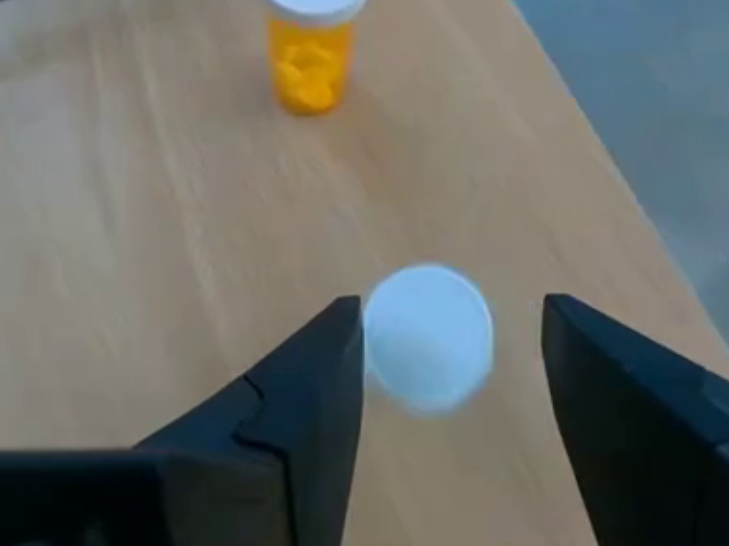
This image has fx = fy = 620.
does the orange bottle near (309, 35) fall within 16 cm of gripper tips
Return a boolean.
true
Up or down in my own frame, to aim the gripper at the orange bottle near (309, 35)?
up
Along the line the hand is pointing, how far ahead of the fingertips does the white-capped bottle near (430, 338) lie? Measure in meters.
0.006 m
